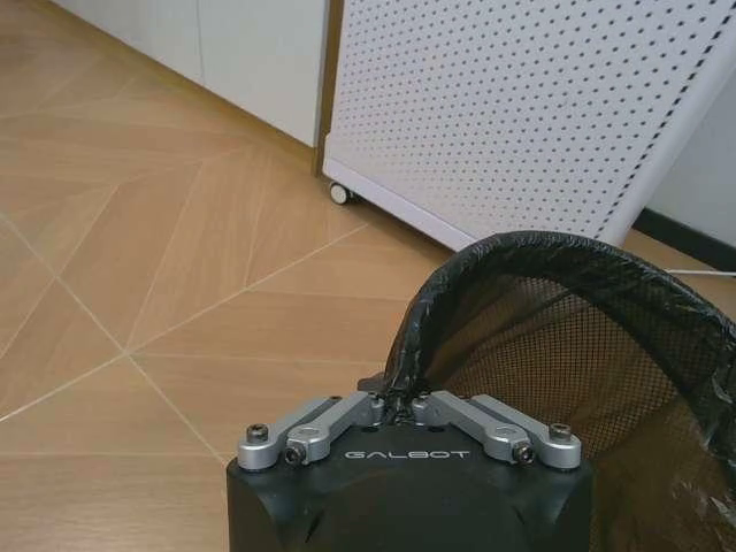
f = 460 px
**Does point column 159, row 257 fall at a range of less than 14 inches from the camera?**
No

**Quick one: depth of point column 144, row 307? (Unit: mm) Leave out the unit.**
685

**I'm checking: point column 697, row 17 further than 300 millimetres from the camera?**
Yes

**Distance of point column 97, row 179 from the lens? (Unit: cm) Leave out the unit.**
90.7

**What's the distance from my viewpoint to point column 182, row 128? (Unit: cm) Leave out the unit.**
111.6

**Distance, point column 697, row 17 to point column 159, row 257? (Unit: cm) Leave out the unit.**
79.9

